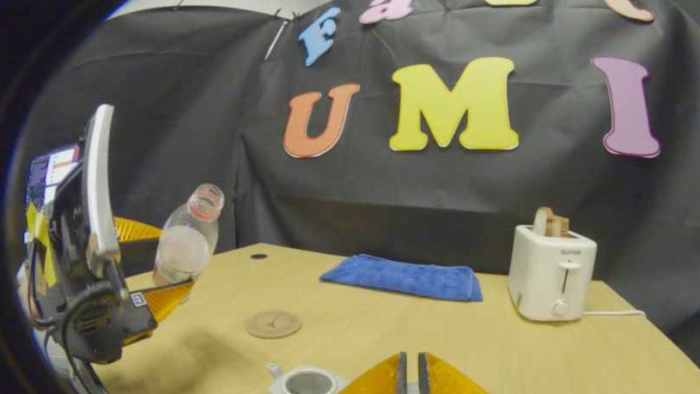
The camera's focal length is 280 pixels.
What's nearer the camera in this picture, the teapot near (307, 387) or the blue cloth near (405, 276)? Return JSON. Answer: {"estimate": "teapot"}
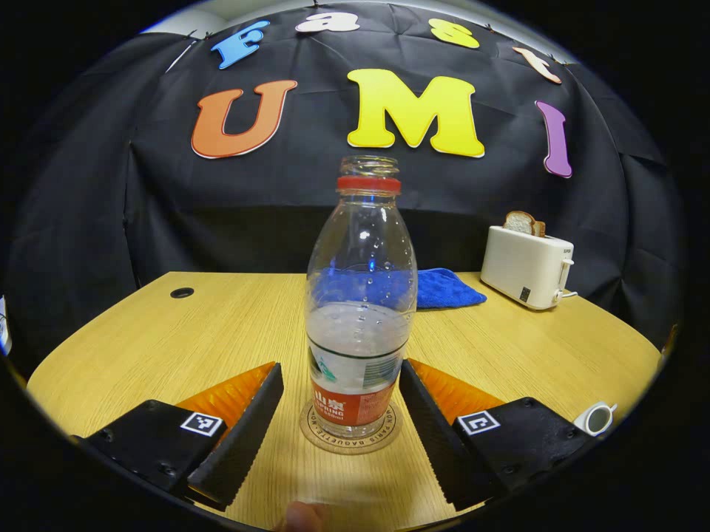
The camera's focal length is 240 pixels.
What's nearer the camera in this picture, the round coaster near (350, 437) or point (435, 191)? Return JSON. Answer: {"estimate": "round coaster near (350, 437)"}
